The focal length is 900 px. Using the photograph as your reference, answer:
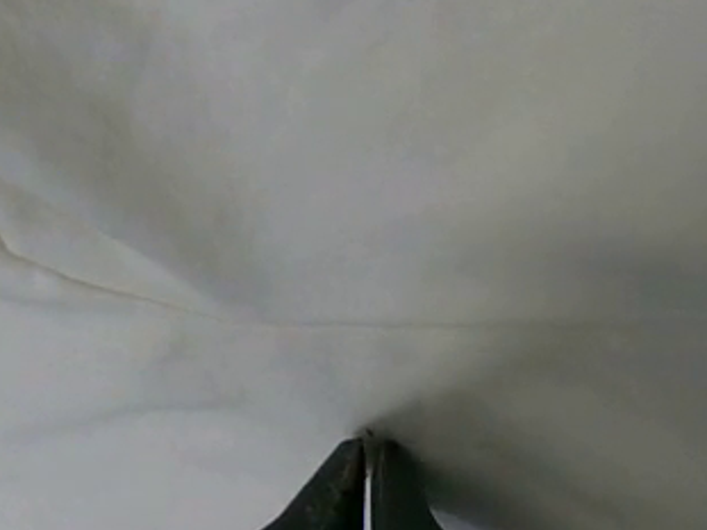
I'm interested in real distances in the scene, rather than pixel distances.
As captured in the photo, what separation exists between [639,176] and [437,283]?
3.1cm

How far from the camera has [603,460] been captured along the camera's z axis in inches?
4.74

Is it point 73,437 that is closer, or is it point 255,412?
point 255,412

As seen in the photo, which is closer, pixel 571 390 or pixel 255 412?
pixel 571 390

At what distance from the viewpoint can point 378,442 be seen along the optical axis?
0.141 metres

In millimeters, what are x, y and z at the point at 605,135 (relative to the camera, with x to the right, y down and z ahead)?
(27, -14, 94)

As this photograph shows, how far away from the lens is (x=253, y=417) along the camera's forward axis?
0.503 ft

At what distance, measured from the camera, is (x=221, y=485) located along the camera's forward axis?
6.77 inches

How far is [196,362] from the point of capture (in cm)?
15.2

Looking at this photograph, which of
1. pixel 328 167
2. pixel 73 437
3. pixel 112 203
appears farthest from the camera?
pixel 73 437

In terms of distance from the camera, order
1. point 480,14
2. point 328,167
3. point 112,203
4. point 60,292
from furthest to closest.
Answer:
1. point 60,292
2. point 112,203
3. point 328,167
4. point 480,14

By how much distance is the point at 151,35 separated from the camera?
0.378 ft

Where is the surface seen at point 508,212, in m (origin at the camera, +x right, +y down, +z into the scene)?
(0.018, -0.006, 0.105)

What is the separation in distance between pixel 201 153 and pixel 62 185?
0.031 meters

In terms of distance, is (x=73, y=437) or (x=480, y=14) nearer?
(x=480, y=14)

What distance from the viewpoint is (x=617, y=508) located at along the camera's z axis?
125mm

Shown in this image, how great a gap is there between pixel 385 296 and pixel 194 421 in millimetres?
59

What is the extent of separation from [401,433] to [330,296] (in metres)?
0.027

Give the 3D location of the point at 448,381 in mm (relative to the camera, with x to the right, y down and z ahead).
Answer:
(14, 16, 125)

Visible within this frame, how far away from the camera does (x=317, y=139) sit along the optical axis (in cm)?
11.2

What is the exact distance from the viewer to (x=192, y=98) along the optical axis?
11.8cm

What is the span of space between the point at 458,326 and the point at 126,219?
5.5cm

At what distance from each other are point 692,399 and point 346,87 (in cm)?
5.6
